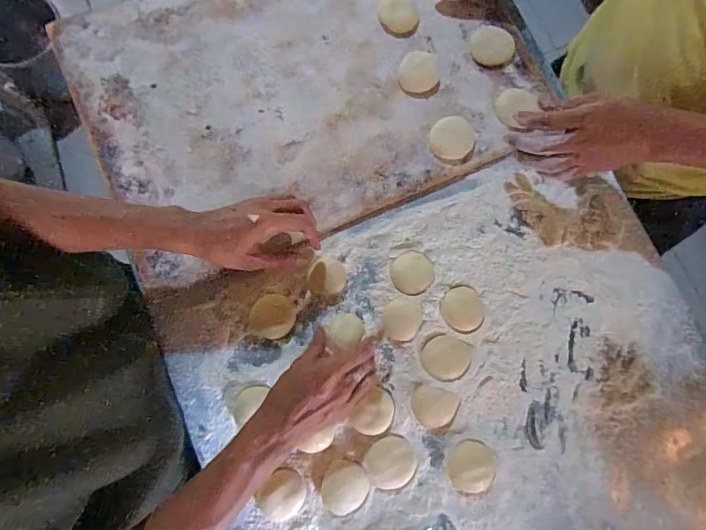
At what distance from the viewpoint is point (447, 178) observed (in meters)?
0.557

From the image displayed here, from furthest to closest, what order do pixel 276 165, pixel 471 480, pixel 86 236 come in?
pixel 276 165, pixel 471 480, pixel 86 236

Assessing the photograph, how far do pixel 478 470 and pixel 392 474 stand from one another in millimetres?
100

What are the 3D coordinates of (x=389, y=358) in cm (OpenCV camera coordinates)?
(4.6, 11.6, 51.9)

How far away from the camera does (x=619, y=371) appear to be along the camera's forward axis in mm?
520

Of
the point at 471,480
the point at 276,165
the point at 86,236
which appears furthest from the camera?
the point at 276,165

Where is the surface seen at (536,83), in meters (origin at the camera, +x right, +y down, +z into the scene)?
(0.258, -0.256, 0.581)

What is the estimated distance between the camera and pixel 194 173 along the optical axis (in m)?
0.555

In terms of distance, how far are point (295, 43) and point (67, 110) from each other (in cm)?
135.4

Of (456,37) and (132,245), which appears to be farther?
(456,37)

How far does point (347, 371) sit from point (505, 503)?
0.256 m

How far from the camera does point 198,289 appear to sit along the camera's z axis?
1.730 ft

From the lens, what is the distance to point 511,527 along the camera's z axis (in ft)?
1.594

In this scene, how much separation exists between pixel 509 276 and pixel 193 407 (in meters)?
0.419

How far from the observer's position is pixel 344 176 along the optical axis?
1.815ft

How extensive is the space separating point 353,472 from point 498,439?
7.00 inches

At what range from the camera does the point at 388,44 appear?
0.578 metres

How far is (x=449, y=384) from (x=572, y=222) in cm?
26.9

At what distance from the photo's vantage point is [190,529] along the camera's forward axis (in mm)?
380

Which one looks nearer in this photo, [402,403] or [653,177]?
[402,403]

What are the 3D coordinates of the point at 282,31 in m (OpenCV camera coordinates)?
(-0.098, -0.326, 0.585)

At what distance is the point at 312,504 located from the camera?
1.603ft

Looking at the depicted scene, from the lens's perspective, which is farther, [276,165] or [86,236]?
[276,165]
